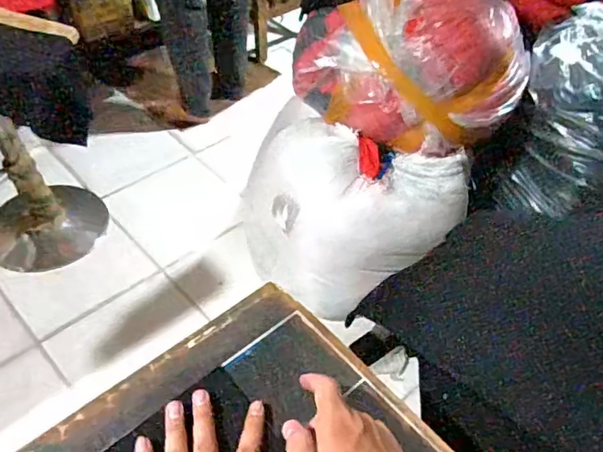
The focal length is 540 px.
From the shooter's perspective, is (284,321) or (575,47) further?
(575,47)

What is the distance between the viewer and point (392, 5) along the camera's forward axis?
1.067 meters

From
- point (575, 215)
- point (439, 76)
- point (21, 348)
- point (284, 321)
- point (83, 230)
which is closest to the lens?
point (284, 321)

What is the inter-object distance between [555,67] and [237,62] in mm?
1447

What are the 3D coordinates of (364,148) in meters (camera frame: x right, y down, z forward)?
(0.145, -0.173, 1.216)

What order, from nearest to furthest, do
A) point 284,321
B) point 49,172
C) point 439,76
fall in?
point 284,321 → point 439,76 → point 49,172

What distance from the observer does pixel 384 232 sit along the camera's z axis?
122.7cm

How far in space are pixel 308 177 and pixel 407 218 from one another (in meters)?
0.247

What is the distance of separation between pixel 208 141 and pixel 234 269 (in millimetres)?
662

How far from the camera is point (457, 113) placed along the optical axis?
1128 mm

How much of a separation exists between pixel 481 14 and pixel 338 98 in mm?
336

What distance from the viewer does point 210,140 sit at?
2.144 meters

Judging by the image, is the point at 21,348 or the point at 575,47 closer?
the point at 575,47

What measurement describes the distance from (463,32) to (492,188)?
46.4 centimetres

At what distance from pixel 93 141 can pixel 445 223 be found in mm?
1486

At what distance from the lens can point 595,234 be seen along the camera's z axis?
45.30 inches

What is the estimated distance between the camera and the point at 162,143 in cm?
218.2

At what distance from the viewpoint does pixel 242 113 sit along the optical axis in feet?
7.298

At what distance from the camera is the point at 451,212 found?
3.839 ft

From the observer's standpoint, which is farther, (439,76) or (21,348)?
(21,348)

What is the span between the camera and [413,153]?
1.179 meters

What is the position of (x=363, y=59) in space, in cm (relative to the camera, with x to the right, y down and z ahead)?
(13.1, -34.6, 113.2)

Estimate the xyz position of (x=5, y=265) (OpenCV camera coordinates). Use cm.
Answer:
(-95.1, 13.0, 177.3)
